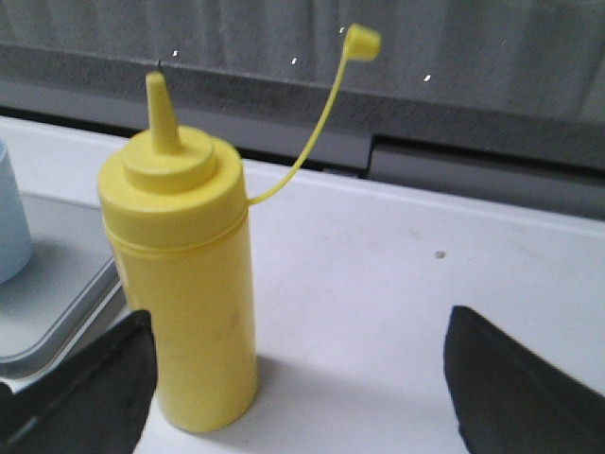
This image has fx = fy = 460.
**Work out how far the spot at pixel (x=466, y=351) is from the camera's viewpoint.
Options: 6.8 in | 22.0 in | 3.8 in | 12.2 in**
3.8 in

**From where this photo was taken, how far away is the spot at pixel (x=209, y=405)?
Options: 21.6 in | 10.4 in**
10.4 in

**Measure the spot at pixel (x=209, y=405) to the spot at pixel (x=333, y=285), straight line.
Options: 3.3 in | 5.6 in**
5.6 in

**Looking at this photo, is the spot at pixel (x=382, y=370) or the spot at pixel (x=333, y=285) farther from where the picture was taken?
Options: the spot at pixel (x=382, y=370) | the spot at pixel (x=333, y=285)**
the spot at pixel (x=333, y=285)

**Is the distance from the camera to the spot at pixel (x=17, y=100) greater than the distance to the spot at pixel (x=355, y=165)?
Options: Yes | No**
Yes

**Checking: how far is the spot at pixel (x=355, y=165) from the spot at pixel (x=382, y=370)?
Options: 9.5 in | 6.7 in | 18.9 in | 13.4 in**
9.5 in

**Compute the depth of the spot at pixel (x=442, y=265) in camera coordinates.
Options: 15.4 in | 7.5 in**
15.4 in

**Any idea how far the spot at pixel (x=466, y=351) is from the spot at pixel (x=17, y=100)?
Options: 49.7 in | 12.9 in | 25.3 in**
25.3 in

